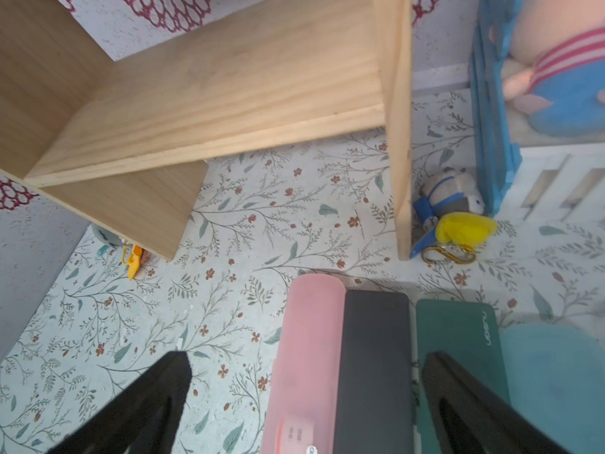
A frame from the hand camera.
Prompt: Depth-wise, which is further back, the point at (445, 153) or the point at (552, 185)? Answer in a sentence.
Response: The point at (445, 153) is further away.

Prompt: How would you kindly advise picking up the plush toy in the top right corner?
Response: Grip its soft body gently and lift it straight up so that it clears the sides of the blue and white holder.

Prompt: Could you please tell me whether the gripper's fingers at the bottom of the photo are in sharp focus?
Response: No, the dark gripper fingers look blurry compared with the patterned surface behind them.

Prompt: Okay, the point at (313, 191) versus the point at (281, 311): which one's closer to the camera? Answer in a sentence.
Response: The point at (281, 311) is closest.

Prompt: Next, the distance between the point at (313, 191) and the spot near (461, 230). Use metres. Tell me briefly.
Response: Estimated: 0.216 meters.

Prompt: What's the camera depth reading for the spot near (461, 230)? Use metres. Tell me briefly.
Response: Depth: 0.263 meters.

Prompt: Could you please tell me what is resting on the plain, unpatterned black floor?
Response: The floor is actually pale with a floral pattern.

